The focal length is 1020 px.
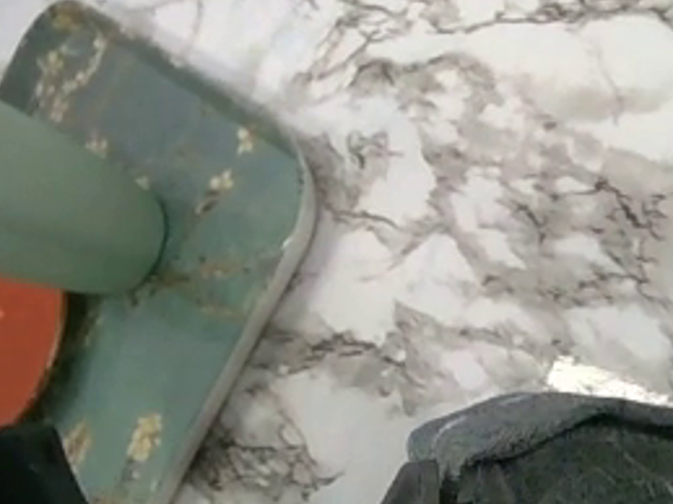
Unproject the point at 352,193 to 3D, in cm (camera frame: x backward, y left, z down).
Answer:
(-44.9, -0.8, -2.5)

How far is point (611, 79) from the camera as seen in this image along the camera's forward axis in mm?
370

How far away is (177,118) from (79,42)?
5.15 inches

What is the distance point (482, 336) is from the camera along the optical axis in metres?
0.377

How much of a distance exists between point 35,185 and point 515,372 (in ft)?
0.752

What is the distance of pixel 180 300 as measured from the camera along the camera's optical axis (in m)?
0.501

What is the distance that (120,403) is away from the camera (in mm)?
510

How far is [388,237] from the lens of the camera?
426 mm

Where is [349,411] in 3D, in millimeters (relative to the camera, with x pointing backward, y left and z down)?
(-412, -6, 65)

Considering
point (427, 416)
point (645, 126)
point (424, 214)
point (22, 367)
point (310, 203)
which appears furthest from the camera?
point (22, 367)

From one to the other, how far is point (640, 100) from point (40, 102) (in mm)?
412

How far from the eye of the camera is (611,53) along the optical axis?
1.227 ft

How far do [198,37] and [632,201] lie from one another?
294 mm

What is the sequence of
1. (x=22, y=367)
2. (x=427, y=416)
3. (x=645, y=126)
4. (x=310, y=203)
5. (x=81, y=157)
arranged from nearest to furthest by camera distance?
(x=645, y=126) < (x=427, y=416) < (x=310, y=203) < (x=81, y=157) < (x=22, y=367)

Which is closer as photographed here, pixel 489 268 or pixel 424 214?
pixel 489 268

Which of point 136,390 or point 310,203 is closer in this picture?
point 310,203

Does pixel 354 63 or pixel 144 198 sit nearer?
pixel 354 63

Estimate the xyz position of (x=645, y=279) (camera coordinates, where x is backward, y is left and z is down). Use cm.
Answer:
(-33.5, -10.4, 0.9)

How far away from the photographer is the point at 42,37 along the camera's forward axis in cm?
66.0

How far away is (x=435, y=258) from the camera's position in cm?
40.4

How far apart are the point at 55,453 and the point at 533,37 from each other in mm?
233

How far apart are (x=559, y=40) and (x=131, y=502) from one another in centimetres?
28.3

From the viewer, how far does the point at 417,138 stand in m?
0.431
